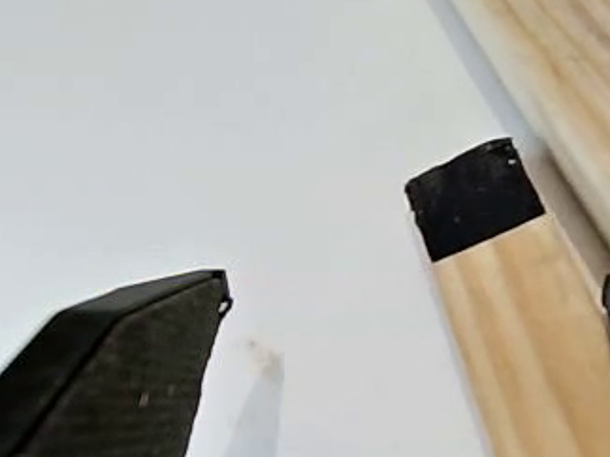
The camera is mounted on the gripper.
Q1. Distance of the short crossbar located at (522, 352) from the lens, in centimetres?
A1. Close to 10.1cm.

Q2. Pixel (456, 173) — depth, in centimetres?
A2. About 13.1cm.

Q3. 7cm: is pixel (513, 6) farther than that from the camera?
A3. Yes.

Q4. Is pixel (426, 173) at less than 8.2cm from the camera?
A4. No.

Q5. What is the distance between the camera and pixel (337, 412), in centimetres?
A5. 12.0cm from the camera.

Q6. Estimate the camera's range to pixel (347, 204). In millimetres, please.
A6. Roughly 145mm from the viewpoint.

